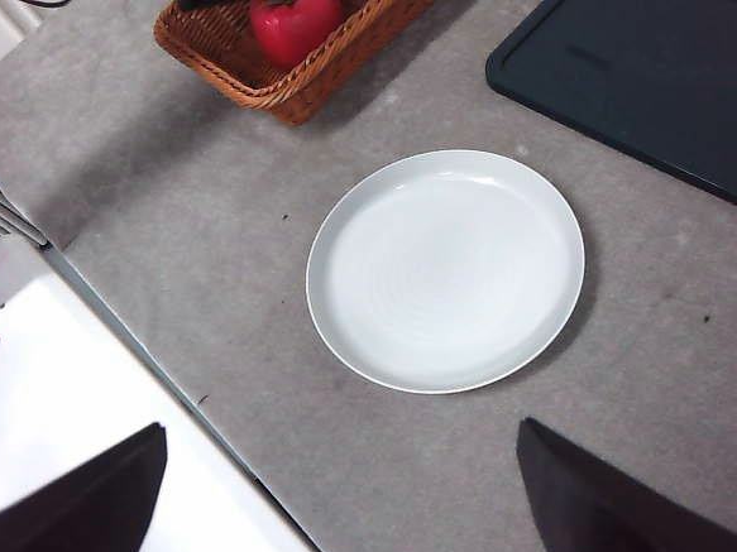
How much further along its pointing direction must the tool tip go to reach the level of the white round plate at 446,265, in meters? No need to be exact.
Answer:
Around 0.27 m forward.
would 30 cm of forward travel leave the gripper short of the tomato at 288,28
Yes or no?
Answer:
Yes.
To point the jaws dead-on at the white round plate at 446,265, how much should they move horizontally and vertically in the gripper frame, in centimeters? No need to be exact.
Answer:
You'd move 7 cm to the right and 5 cm down.
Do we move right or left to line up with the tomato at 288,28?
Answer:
Left, I think.
